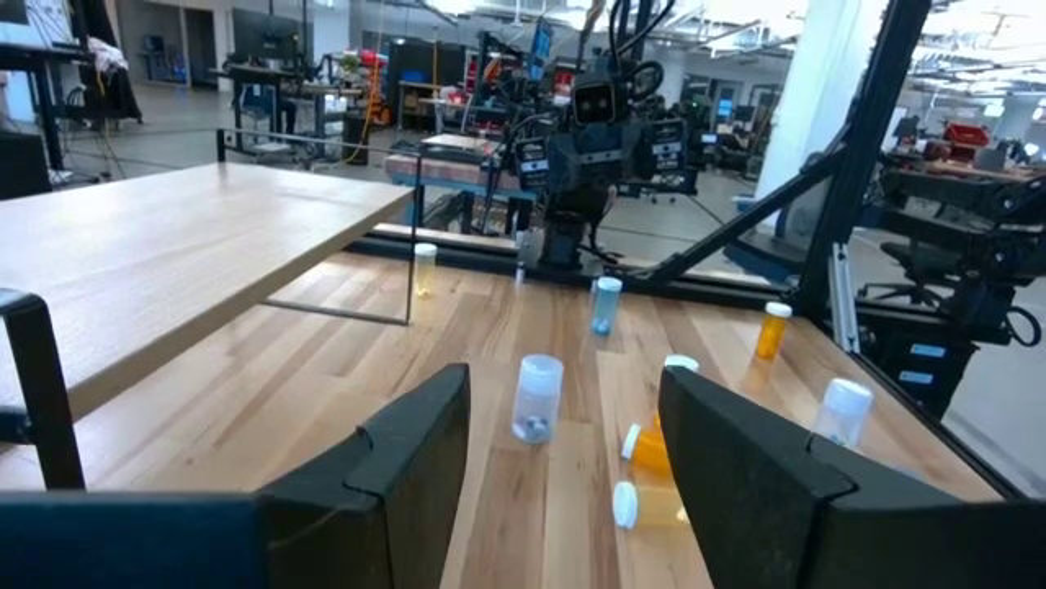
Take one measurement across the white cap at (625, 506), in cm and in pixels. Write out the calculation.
Actual span ≈ 2.7 cm
Opposite edges: (625, 481), (625, 527)
Apparent span = 527 - 481 = 46 px
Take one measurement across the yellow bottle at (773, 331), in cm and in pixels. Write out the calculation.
Actual span ≈ 6.3 cm
Opposite edges: (768, 358), (780, 304)
Apparent span = √((780 - 768)² + (358 - 304)²) = 55 px
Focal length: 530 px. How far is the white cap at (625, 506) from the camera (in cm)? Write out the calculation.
Distance from the camera = focal length × actual span / apparent span = 530 × 2.7 / 46 = 31.1 cm
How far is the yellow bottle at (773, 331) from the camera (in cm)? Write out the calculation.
Distance from the camera = focal length × actual span / apparent span = 530 × 6.3 / 55 = 60.7 cm
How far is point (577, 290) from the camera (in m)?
0.73
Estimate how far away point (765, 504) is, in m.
0.07
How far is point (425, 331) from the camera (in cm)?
56.1
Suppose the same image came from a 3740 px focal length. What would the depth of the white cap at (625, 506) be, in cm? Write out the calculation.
Distance from the camera = focal length × actual span / apparent span = 3740 × 2.7 / 46 = 219.5 cm
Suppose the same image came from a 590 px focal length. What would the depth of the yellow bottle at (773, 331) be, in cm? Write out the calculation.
Distance from the camera = focal length × actual span / apparent span = 590 × 6.3 / 55 = 67.6 cm
